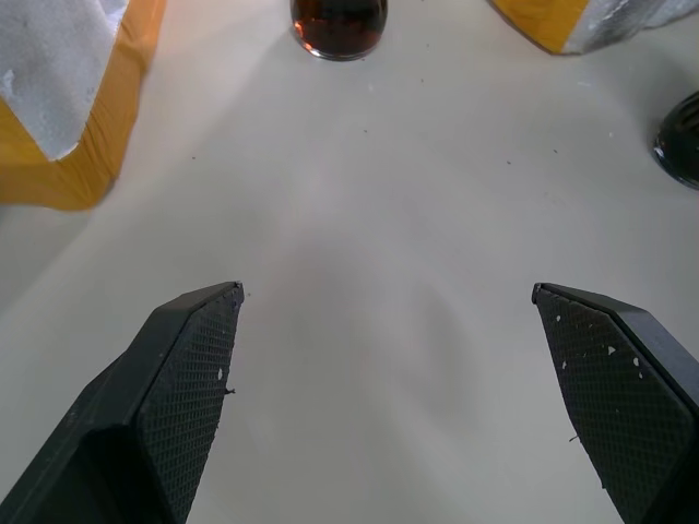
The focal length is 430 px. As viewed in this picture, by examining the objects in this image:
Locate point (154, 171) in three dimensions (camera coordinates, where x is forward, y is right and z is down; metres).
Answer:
(0.196, -0.089, -0.042)

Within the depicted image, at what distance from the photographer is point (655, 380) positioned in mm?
63

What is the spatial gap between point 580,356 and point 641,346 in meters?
0.016

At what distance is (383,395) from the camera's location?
0.161 metres

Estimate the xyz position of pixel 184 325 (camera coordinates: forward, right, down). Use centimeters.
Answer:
(7.3, -2.8, 1.1)

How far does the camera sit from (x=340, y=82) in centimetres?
22.7

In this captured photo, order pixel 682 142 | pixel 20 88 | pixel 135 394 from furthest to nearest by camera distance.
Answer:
1. pixel 682 142
2. pixel 20 88
3. pixel 135 394

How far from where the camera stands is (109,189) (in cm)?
19.0

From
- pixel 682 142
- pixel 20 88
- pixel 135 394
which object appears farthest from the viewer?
pixel 682 142

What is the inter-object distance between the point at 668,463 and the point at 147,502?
7.4 centimetres

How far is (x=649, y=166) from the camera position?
221mm

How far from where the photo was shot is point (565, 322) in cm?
8.9

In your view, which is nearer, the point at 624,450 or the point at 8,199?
the point at 624,450

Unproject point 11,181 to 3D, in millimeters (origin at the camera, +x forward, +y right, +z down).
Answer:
(177, -141, -34)

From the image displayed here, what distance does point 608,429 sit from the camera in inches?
2.92

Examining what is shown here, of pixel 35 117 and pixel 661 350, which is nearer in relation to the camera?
pixel 661 350

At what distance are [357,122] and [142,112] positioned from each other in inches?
4.15

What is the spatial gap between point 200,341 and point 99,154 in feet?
0.492

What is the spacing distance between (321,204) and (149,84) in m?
0.112

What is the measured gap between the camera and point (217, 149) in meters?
0.203

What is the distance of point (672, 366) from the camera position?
63 millimetres

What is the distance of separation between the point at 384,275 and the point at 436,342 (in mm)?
34
